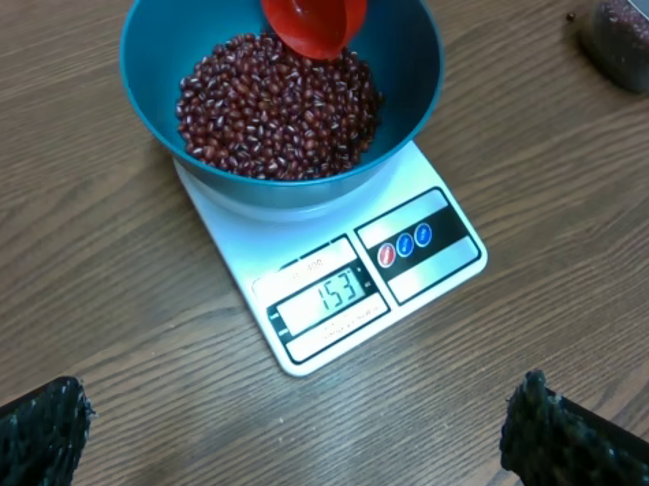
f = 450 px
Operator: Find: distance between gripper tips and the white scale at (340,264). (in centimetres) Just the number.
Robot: 18.1
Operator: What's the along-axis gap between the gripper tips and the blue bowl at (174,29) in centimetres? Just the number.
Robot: 21.9
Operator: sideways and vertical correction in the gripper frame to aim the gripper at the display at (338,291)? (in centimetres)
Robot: right 2.0, down 7.0
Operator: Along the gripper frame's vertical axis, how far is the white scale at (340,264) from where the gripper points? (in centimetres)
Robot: down 5.7
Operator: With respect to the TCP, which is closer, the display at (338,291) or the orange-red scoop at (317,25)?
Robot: display
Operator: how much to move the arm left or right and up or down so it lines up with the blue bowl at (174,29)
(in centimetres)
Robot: left 7.7, up 7.3
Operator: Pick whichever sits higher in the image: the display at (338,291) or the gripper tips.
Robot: the display at (338,291)
